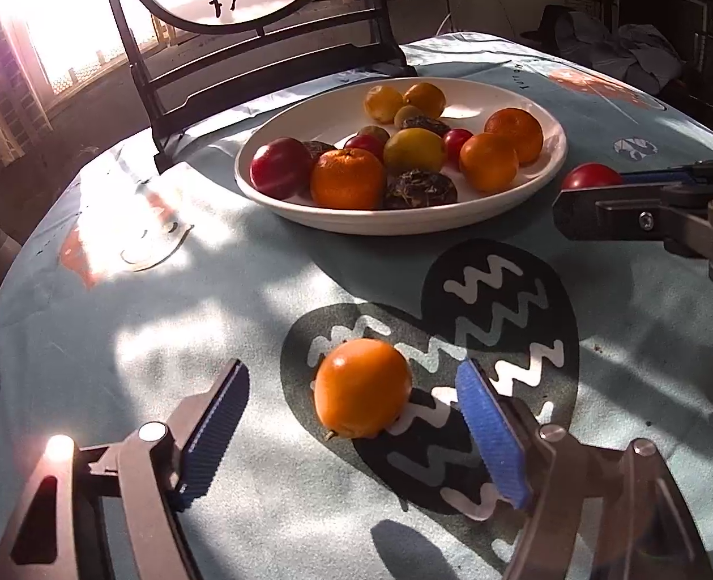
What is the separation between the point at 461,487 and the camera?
0.365ft

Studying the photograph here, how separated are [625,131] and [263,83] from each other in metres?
0.440

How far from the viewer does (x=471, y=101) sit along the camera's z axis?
0.298 meters

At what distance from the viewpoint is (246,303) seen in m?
0.190

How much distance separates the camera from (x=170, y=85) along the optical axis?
79.7 centimetres

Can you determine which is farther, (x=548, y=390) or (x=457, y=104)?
(x=457, y=104)

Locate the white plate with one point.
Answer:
[550,161]

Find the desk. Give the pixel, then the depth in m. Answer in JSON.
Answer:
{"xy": [126, 343], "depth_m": 0.182}

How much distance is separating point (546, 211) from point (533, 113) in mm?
113

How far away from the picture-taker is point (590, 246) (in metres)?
0.170

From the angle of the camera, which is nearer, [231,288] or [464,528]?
[464,528]

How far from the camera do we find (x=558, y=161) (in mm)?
173

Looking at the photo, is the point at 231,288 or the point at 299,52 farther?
the point at 299,52

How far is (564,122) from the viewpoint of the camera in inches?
9.99

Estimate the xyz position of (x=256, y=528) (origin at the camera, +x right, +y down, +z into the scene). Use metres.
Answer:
(-0.038, 0.094, 0.109)

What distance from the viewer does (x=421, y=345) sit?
15.6 cm

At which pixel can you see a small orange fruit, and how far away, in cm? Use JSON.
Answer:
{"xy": [363, 388], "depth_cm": 11.8}

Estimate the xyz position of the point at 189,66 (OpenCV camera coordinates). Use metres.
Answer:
(-0.218, -0.288, 0.346)

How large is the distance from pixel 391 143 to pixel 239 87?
315mm

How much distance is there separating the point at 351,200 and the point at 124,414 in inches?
6.89
